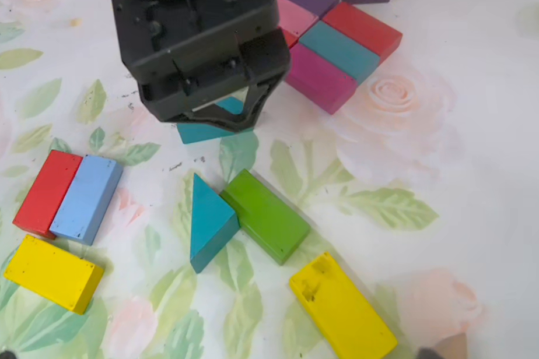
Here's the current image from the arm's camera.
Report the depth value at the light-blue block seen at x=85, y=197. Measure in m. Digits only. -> 0.280
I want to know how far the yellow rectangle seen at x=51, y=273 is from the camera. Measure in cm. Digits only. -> 25.9
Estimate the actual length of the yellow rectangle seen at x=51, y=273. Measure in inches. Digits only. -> 2.4
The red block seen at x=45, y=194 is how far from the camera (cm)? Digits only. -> 28.5
